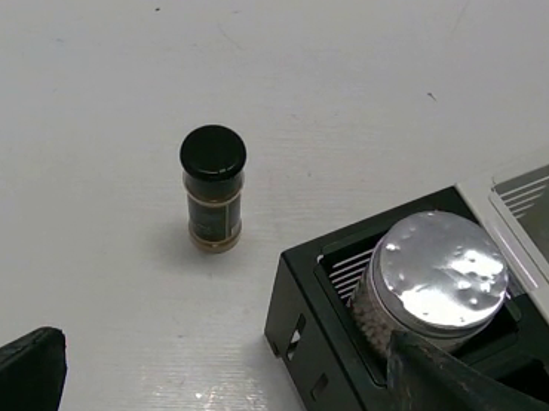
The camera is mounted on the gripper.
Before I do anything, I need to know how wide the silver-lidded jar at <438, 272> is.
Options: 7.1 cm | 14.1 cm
7.1 cm
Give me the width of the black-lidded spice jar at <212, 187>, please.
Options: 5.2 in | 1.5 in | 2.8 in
1.5 in
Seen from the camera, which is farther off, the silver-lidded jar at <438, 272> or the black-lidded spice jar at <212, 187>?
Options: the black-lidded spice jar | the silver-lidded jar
the black-lidded spice jar
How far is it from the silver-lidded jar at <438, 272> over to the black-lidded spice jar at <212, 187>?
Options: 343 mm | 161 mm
161 mm
